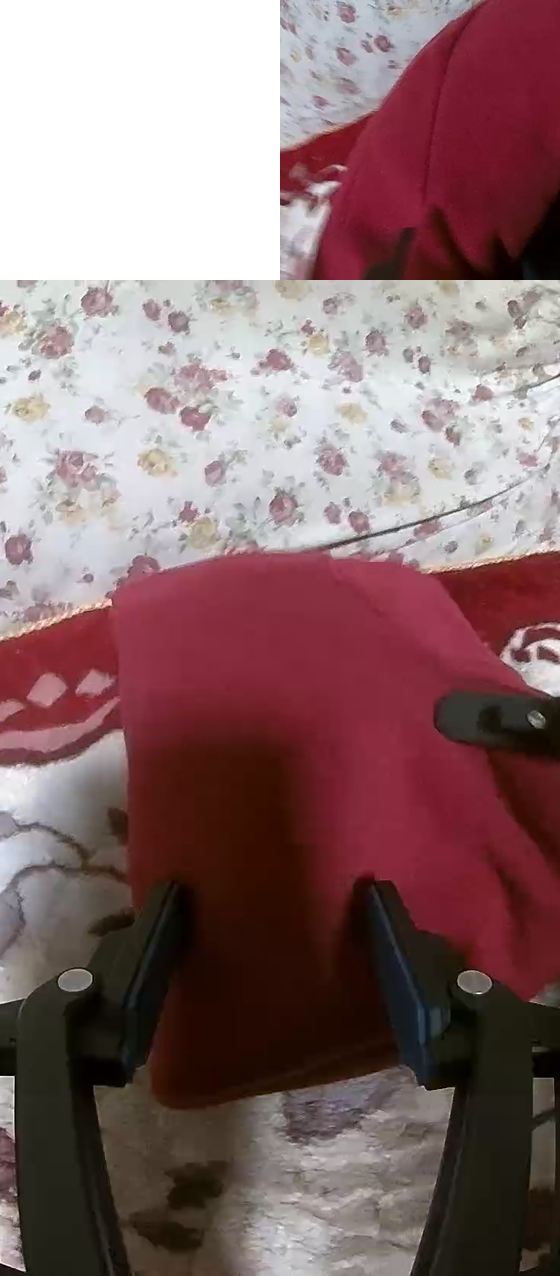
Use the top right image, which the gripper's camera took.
* **the spot at x=458, y=260 depth estimate:** 0.094m
* **distance from camera to the spot at x=307, y=2:** 0.369m
* **more distant: the spot at x=533, y=276 or the spot at x=447, y=175:** the spot at x=447, y=175
